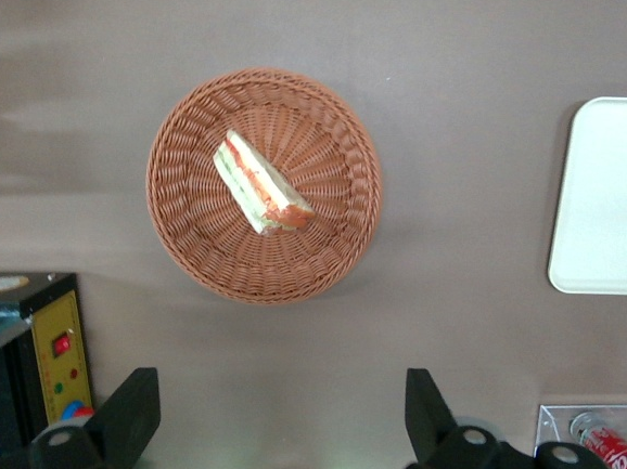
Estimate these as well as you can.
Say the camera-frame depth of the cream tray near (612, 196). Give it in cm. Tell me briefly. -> About 56.3 centimeters from the camera.
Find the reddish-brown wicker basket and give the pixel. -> (184, 236)
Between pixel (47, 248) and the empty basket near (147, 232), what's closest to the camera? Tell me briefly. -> This photo doesn't show any empty basket.
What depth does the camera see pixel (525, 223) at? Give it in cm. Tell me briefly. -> It's 57.8 centimeters away.
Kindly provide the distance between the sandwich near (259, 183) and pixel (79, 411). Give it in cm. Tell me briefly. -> It comes to 43.8 centimeters.
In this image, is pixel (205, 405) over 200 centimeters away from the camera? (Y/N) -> N
